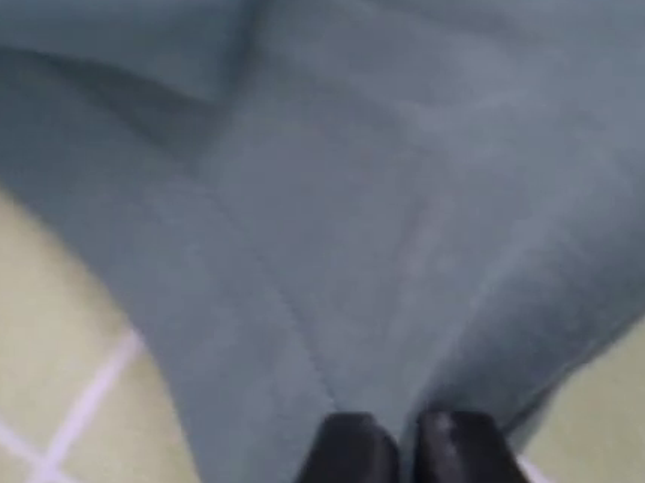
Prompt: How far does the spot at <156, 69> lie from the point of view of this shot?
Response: 6.9 inches

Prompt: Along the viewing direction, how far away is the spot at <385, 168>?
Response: 6.7 inches

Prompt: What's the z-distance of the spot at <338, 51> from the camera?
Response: 6.6 inches

